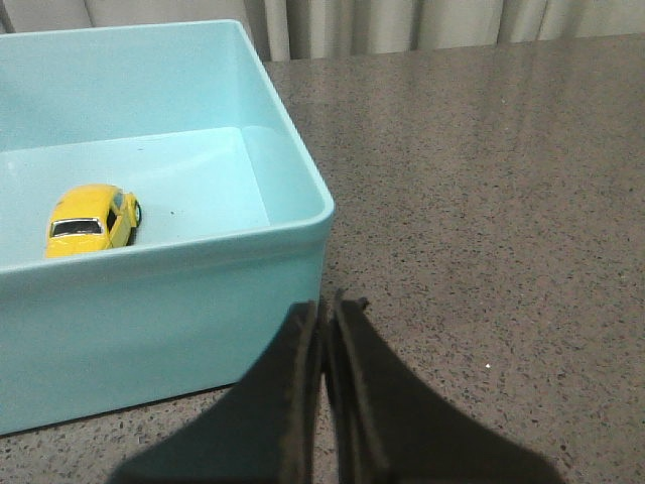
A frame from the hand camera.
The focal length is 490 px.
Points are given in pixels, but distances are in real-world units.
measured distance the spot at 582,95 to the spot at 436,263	14.1 inches
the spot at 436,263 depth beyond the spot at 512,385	3.0 inches
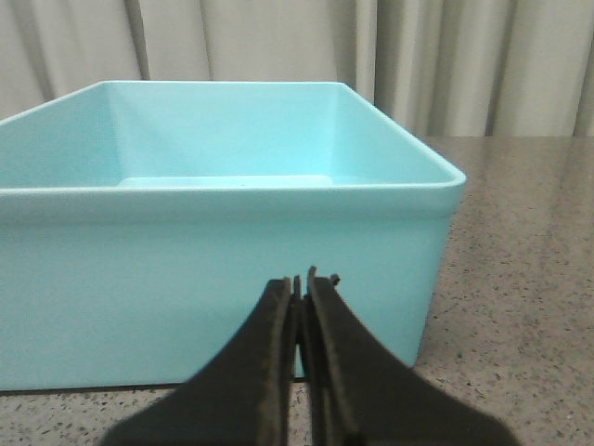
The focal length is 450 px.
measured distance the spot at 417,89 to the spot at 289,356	25.1 inches
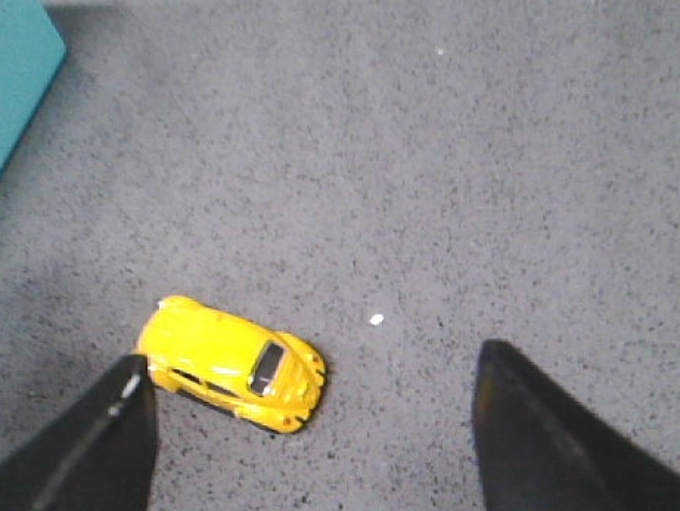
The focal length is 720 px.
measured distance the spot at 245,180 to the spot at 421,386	6.8 inches
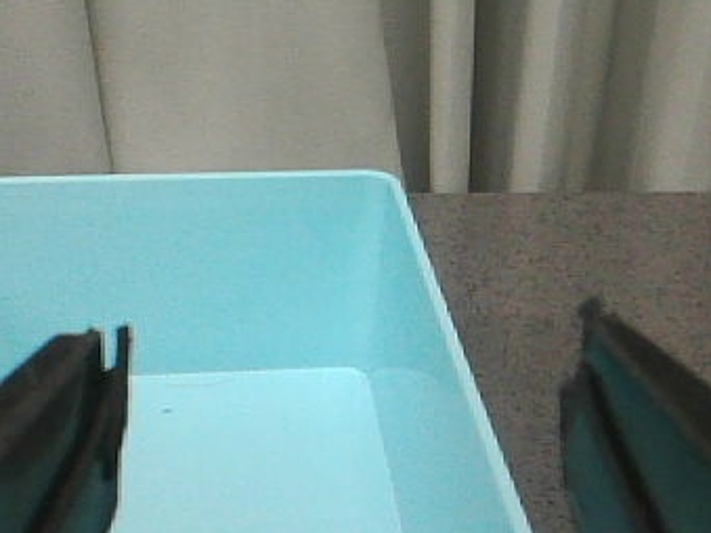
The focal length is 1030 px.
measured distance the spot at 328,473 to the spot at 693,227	12.9 inches
